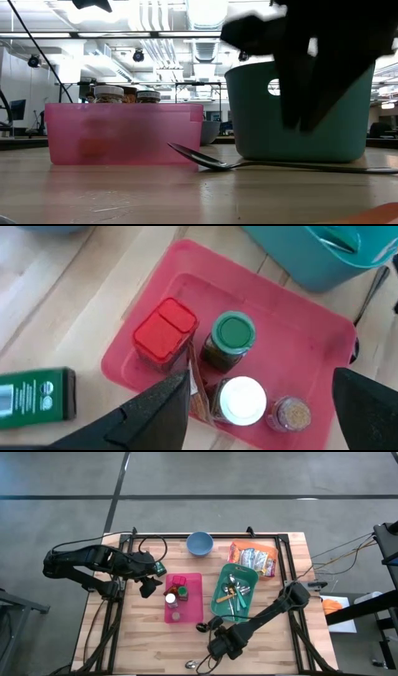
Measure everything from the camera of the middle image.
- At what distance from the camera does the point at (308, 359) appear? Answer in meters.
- 0.408m.
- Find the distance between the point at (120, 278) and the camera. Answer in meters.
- 0.413m.
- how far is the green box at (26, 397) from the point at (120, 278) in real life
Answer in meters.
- 0.176m.
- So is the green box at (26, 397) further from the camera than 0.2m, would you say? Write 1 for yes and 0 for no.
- 1
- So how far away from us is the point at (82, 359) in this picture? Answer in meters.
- 0.383m.
